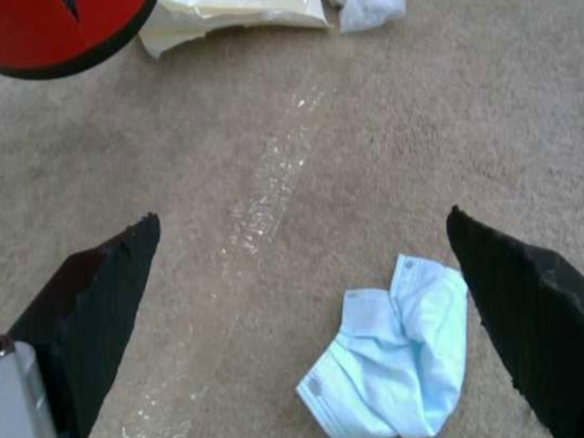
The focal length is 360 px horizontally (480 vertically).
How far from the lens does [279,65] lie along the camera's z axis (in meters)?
0.401

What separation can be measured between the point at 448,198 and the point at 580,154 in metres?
0.133

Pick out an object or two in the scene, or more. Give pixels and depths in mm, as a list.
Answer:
- crumpled pale-blue face mask (393,351): 220 mm

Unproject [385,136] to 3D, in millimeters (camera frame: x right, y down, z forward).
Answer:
(90, -60, 347)

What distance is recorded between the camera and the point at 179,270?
27.7 centimetres

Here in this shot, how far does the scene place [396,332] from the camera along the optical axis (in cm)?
23.0

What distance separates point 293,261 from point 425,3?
33.6 cm

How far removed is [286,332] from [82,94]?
308mm

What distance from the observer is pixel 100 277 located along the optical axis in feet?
0.273

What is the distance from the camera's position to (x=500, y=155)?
33.3 centimetres

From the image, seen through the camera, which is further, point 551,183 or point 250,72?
point 250,72

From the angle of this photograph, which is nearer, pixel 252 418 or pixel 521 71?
pixel 252 418

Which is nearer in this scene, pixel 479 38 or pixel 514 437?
pixel 514 437

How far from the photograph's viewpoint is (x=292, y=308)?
261 millimetres

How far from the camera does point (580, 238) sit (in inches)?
11.37

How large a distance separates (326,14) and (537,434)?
379mm

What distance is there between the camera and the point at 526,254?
0.306 ft

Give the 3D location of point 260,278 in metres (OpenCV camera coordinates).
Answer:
(-0.025, 0.034, 0.274)
